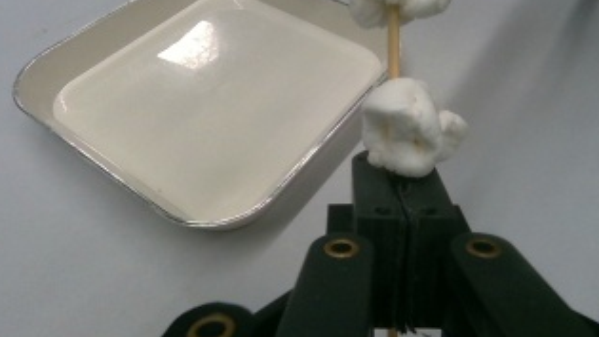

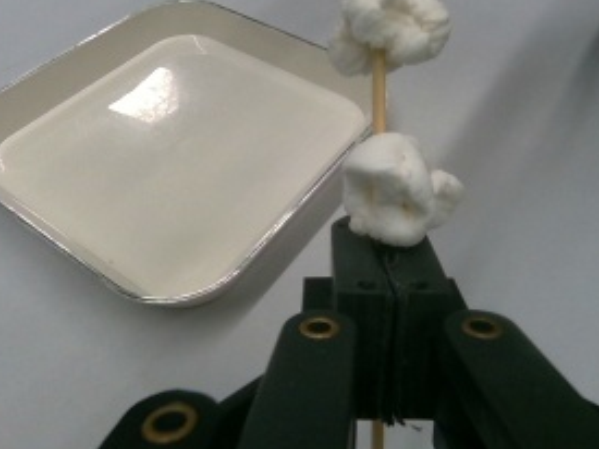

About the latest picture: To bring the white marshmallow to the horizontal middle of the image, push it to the left.
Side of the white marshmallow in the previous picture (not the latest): right.
